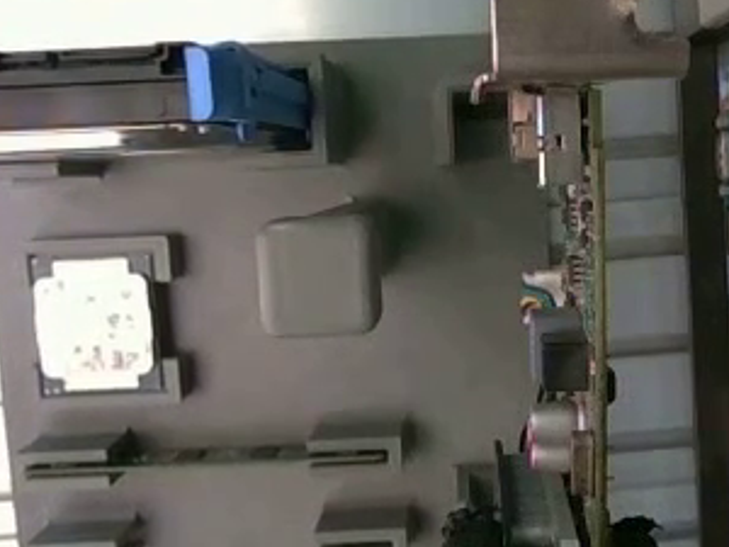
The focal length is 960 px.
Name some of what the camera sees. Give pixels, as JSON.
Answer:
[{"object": "edge-on gpu", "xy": [577, 280]}]

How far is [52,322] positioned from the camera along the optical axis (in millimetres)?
381

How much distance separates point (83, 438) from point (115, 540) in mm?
41

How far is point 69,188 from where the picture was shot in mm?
389

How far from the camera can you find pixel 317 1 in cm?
37.7

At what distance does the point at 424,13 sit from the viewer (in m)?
0.371

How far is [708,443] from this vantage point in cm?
36.0

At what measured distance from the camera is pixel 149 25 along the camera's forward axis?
38.6 cm

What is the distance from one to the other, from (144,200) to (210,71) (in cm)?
17.8

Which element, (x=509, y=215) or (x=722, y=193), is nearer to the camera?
(x=722, y=193)

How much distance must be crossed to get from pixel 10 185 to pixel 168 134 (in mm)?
175

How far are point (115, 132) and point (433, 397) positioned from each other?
191mm

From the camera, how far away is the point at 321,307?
23.9cm

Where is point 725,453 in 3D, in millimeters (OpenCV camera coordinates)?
(141, 70, 359)

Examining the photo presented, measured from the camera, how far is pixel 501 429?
38.1 cm

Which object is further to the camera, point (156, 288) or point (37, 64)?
point (156, 288)

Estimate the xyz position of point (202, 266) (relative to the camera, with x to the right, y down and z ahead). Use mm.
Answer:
(-62, -3, 387)
